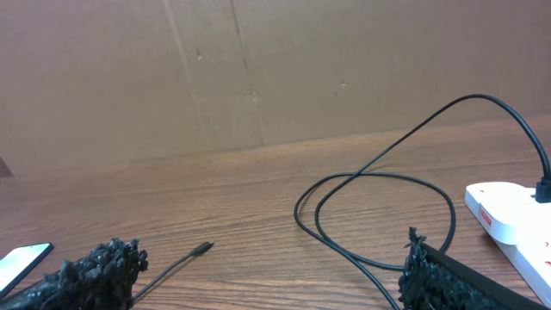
1. What's the depth of the stubby black connector at pixel column 544, row 185 in this frame? Tell me briefly.
Depth: 26.8 cm.
2. If the gripper were to line up with the stubby black connector at pixel column 544, row 185, would it shift left or right? Answer in a sentence.
Pretty sure it's right.
